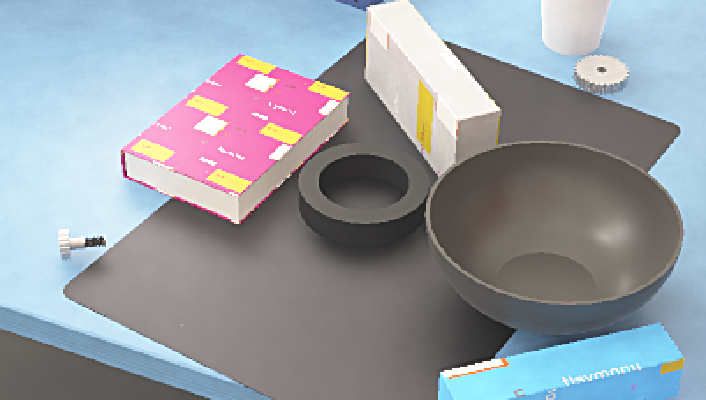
How far is the bowl seen at (553, 235) from point (590, 210), in meters? Use a full sentence.
Point (590, 210) lies at a distance from the bowl seen at (553, 235) of about 0.04 m.
From where this photo was taken, how far away is point (381, 131), in meters? Use a full sentence.
Measured from the camera, point (381, 131) is 1.40 m away.
I need to know: is point (578, 360) nearer the camera than point (395, 99) is?
yes
Need depth of the bowl seen at (553, 235) from the camera. Measure in meters. Use a full sentence.
The bowl seen at (553, 235) sits 1.27 m from the camera.
how far is it point (363, 319) to point (578, 360)
Measure in meters. Use a full sentence.
The Euclidean distance from point (363, 319) to point (578, 360) measures 0.18 m.
How far back from the lens is point (426, 122), in meters? Use a full sentence.
In camera coordinates, point (426, 122) has a depth of 1.34 m.
